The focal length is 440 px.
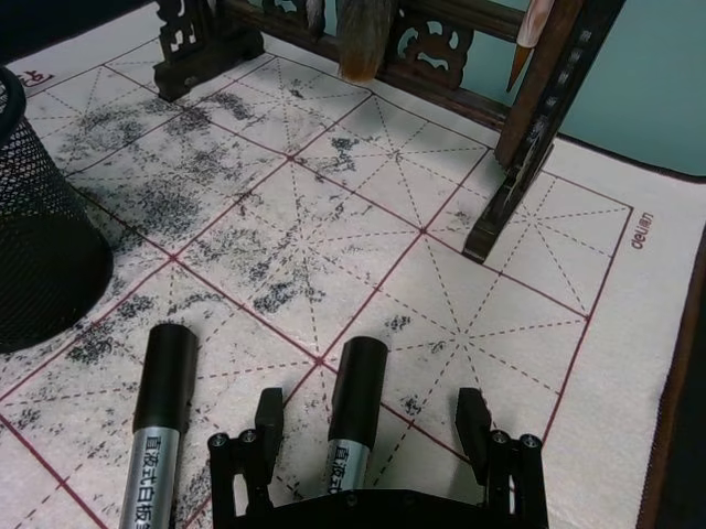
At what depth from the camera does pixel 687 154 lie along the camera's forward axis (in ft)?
0.950

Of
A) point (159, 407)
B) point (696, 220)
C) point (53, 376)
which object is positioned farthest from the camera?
point (696, 220)

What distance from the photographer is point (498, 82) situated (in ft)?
1.008

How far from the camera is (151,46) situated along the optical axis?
1.190ft

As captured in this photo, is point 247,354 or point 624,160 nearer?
point 247,354

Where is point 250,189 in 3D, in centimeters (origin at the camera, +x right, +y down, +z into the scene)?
(-6.1, -4.6, 26.6)

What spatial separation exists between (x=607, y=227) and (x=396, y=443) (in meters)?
0.186

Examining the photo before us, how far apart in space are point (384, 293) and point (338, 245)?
40mm

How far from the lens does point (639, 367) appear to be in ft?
0.676

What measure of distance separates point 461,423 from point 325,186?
166 millimetres

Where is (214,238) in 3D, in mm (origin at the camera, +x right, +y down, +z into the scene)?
(-76, -15, 242)

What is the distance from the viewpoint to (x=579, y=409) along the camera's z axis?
0.193 m

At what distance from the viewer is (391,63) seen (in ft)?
0.806

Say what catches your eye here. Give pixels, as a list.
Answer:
- water-based marker (359,380)

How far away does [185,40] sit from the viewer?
30.7cm

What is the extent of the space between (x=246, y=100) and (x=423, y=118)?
132 mm

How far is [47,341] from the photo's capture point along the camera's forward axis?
0.660ft

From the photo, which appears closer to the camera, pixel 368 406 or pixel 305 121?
pixel 368 406
